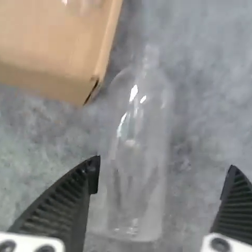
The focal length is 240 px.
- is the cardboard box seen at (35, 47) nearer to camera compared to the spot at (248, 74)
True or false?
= True.
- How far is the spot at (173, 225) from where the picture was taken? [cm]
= 16.7
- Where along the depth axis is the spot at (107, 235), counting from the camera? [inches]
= 6.1
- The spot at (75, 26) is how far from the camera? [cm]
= 16.6
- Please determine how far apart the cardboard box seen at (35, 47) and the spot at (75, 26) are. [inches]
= 1.2
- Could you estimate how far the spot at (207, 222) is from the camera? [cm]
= 17.4
